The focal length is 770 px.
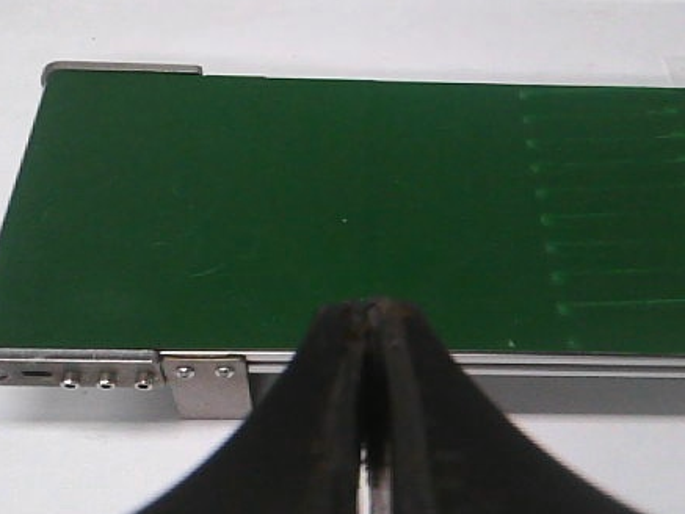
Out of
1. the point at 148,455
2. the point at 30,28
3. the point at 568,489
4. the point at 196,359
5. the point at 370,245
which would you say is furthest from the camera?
the point at 30,28

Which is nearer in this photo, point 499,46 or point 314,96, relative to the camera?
point 314,96

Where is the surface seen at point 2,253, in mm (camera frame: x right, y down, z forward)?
(-145, -2, 335)

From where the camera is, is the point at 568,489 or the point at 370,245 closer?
the point at 568,489

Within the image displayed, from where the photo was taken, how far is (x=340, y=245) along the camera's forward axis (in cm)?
34.0

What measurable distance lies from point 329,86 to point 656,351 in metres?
0.20

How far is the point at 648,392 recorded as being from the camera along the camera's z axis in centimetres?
38.4

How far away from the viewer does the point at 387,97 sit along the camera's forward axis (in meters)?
0.38

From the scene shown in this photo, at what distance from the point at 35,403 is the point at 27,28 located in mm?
251

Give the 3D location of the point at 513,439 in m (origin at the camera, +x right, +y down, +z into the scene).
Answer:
(0.017, 0.018, 0.078)

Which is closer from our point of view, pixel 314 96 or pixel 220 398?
pixel 220 398

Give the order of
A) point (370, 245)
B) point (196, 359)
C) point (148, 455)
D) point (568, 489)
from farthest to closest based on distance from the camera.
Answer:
point (148, 455) → point (370, 245) → point (196, 359) → point (568, 489)

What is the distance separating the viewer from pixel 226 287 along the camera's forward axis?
32.8 centimetres

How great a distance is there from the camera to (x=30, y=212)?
345 mm

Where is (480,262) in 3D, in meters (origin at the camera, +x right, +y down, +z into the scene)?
(0.060, 0.002, 0.336)

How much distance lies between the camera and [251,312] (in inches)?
12.68

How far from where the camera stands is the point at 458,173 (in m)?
0.36

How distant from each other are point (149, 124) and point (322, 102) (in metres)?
0.08

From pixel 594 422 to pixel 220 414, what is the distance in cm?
17.7

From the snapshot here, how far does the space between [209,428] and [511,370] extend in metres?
0.14

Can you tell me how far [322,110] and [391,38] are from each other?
0.14 metres

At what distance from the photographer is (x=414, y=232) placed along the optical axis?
0.34m

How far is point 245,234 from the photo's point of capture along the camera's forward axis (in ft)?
1.12
